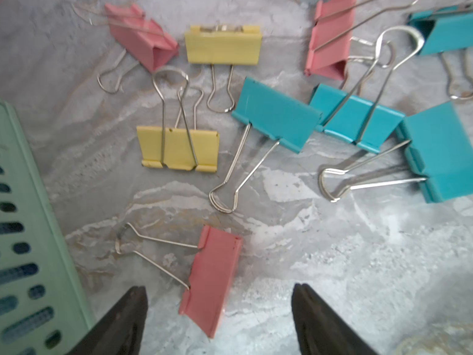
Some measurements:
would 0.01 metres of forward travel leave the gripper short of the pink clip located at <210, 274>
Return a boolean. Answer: True
